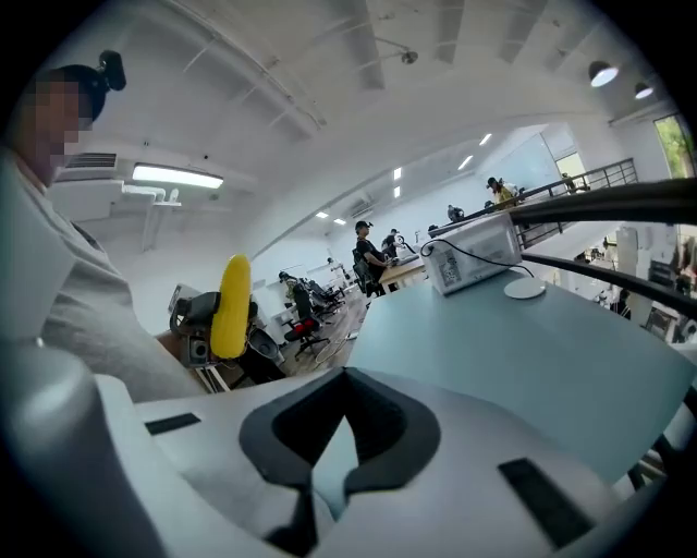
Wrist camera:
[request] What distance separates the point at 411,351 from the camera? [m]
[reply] 0.473 m
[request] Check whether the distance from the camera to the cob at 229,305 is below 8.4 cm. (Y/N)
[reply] N
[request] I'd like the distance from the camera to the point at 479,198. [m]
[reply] 4.188 m
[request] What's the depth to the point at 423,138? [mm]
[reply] 1904 mm
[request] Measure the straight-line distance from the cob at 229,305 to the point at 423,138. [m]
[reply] 3.059 m
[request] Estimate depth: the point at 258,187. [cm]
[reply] 268.2 cm
